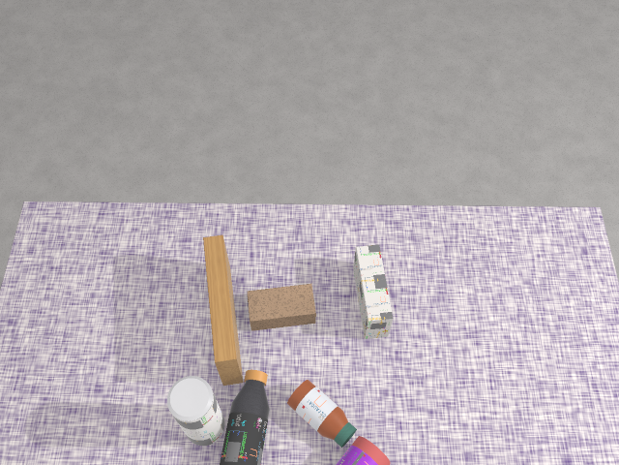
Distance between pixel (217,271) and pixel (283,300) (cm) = 10.8 cm
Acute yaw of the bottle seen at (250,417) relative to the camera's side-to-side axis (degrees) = 82°
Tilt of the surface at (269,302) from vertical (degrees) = 90°
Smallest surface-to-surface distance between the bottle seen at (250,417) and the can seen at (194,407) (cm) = 0.6 cm
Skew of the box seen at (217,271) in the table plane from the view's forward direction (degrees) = 9°
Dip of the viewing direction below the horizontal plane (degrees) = 60°
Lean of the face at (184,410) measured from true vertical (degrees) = 89°
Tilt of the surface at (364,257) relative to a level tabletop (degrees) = 1°
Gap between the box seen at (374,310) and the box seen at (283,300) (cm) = 6.6 cm
